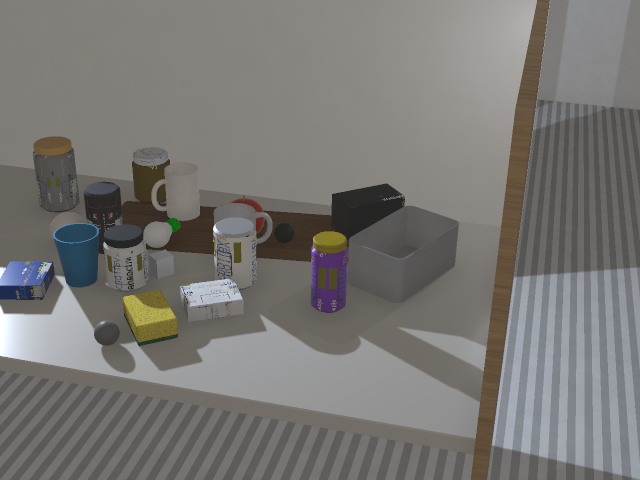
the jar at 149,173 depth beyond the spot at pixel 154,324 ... 1.4ft
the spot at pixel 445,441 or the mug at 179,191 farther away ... the mug at 179,191
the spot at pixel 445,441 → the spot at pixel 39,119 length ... 4.9ft
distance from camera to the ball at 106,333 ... 4.6ft
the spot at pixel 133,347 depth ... 4.7ft
